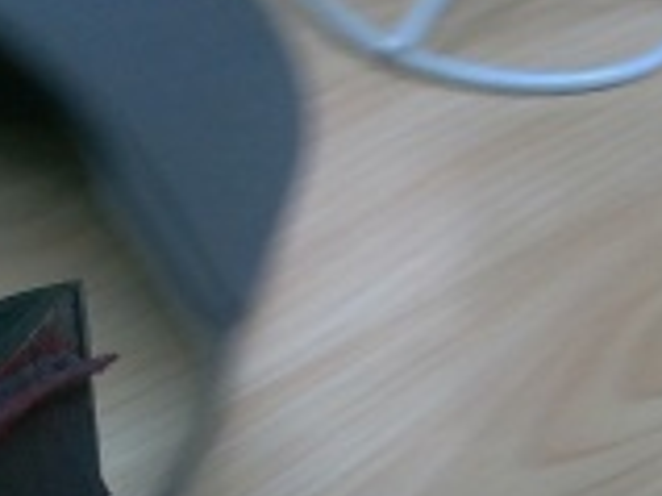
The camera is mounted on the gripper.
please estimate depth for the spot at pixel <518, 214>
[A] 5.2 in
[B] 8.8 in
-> B
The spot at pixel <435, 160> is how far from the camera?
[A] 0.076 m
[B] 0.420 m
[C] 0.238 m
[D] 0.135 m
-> C
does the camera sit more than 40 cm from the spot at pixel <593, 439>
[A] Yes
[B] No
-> B
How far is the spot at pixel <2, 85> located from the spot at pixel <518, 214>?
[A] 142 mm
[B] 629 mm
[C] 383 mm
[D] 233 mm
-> A
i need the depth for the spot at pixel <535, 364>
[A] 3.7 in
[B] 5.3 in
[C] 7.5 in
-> C
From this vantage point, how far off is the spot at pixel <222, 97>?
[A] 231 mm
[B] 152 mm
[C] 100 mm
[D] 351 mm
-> A
